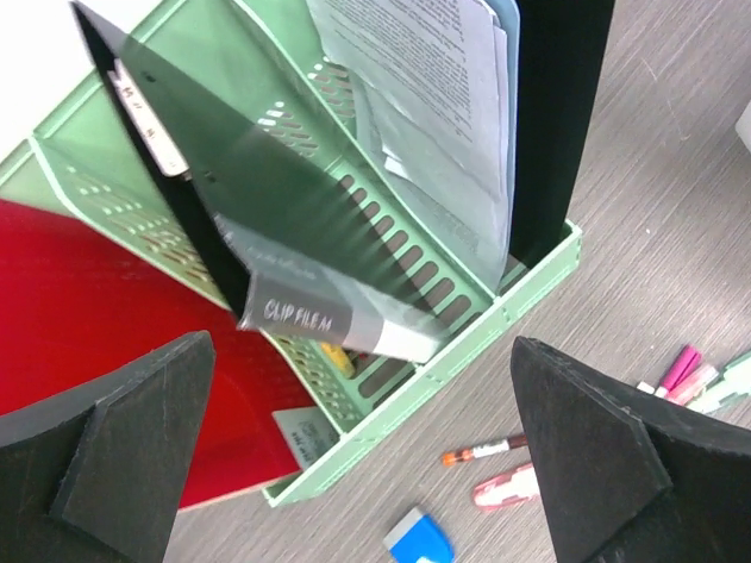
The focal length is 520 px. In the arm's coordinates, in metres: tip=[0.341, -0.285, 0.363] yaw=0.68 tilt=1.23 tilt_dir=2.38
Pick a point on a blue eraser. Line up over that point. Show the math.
Blue eraser: pixel (426, 538)
Going straight down, the gripper lands at: (495, 421)
Error right in the picture ≈ -0.062 m
Error up in the picture ≈ -0.095 m
Picture right, in the arm's axes = (cos(yaw), sin(yaw)) = (cos(0.68), sin(0.68)) = (0.778, 0.629)
Picture up, in the arm's axes = (-sin(yaw), cos(yaw)) = (-0.629, 0.778)
Move = error right × picture right + error up × picture up = -0.062 × (0.778, 0.629) + (-0.095) × (-0.629, 0.778) = (0.012, -0.113) m
Target = tip + move = (0.341, -0.285) + (0.012, -0.113) = (0.353, -0.398) m
Distance to move = √(0.012² + (-0.113)²) = 0.114 m
Lined up already (within 0.02 m)? 0.114 ≥ 0.02, so no
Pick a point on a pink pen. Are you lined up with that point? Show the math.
Pink pen: pixel (689, 357)
Going straight down, the gripper lands at: (495, 421)
Error right in the picture ≈ 0.158 m
Error up in the picture ≈ 0.043 m
Picture right, in the arm's axes = (cos(yaw), sin(yaw)) = (cos(0.68), sin(0.68)) = (0.778, 0.629)
Picture up, in the arm's axes = (-sin(yaw), cos(yaw)) = (-0.629, 0.778)
Move = error right × picture right + error up × picture up = 0.158 × (0.778, 0.629) + 0.043 × (-0.629, 0.778) = (0.096, 0.133) m
Target = tip + move = (0.341, -0.285) + (0.096, 0.133) = (0.437, -0.152) m
Distance to move = √(0.096² + 0.133²) = 0.164 m
Lined up (within 0.02 m)? 0.164 ≥ 0.02, so no
